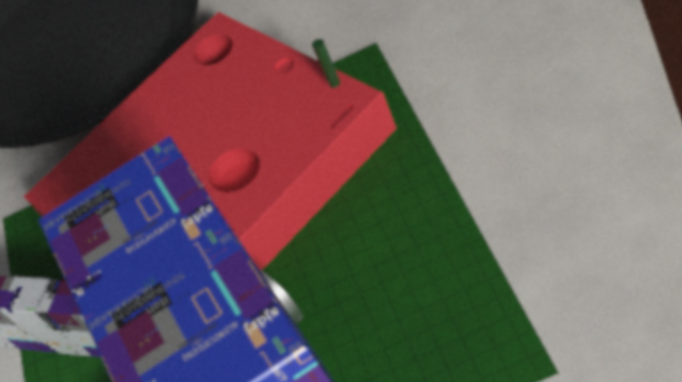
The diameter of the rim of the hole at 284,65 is 1.3 cm.
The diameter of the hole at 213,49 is 2.7 cm.
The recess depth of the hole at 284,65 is 0.3 cm.
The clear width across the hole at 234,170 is 3.1 cm.
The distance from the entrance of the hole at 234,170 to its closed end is 1.3 cm.
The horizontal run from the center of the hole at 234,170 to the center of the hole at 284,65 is 7.9 cm.
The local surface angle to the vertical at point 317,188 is 0 degrees.
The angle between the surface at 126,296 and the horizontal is 0 degrees.
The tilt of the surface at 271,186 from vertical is 90 degrees.
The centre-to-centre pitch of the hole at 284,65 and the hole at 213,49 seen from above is 5.6 cm.
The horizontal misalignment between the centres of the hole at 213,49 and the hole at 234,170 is 10.5 cm.
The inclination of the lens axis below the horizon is 49 degrees.
